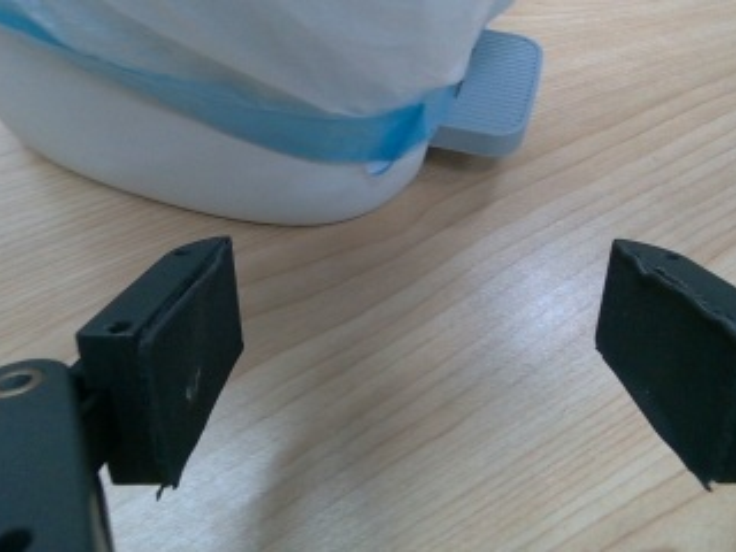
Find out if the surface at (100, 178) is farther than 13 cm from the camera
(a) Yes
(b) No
(a)
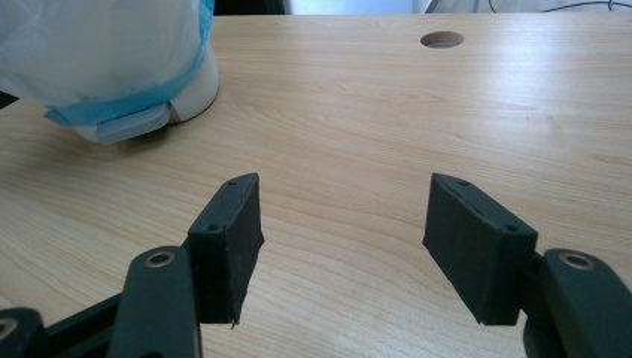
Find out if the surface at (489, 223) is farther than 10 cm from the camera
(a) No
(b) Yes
(a)
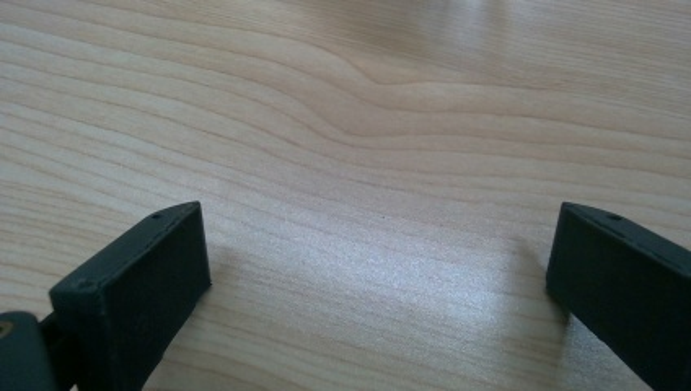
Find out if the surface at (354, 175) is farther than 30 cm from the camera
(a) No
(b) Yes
(a)
